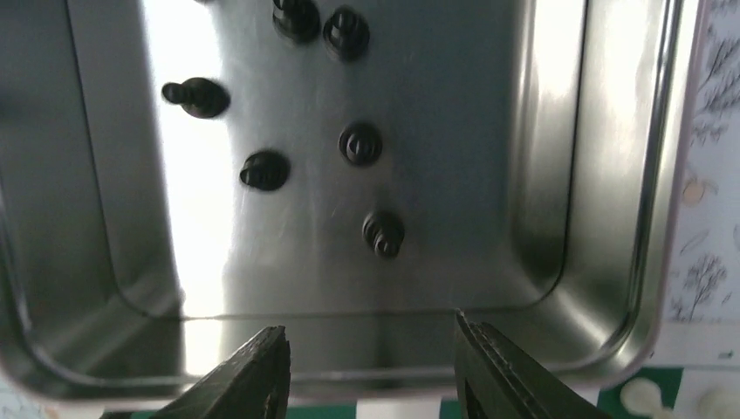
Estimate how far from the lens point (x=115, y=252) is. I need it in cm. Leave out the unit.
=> 14.5
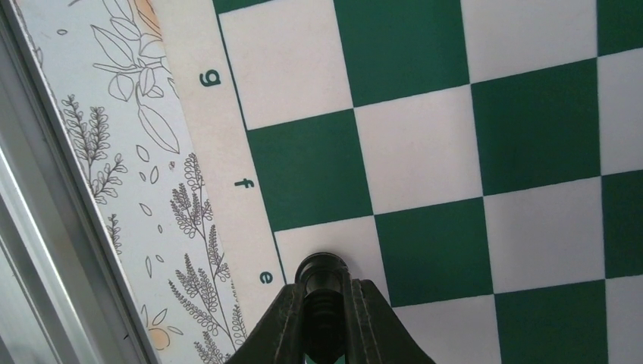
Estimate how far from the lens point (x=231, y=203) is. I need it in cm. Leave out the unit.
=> 11.7
